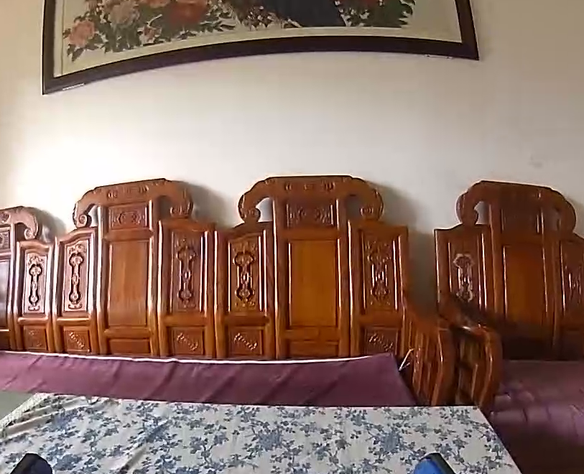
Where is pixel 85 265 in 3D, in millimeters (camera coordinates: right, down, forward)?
(-831, 91, 1662)

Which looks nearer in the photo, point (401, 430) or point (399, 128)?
point (401, 430)

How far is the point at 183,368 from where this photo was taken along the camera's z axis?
141.7cm

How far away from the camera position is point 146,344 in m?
1.583

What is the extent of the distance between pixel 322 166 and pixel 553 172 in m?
0.946

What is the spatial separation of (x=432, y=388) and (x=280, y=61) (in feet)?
4.202

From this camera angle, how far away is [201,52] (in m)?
1.650

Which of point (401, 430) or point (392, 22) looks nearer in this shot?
point (401, 430)

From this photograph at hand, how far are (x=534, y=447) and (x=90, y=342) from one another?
159.7 centimetres

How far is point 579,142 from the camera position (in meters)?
1.550

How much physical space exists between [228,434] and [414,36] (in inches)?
60.90

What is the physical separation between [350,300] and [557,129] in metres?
1.137

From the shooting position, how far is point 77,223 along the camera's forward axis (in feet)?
5.544

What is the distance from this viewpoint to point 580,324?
56.94 inches

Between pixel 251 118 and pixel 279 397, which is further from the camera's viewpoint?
pixel 251 118

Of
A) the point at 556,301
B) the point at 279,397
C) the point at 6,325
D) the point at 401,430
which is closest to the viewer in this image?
the point at 401,430

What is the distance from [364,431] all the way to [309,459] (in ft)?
0.490

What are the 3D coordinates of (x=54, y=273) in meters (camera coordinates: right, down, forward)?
(-0.993, 0.121, 1.671)

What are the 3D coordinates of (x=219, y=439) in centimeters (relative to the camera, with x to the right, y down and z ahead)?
(-13.3, 37.7, 75.9)

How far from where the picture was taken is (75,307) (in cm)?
163.5

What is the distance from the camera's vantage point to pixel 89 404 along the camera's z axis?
0.882 m

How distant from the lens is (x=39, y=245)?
66.96 inches

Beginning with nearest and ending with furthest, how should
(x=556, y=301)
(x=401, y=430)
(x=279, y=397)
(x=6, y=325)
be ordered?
(x=401, y=430) → (x=279, y=397) → (x=556, y=301) → (x=6, y=325)
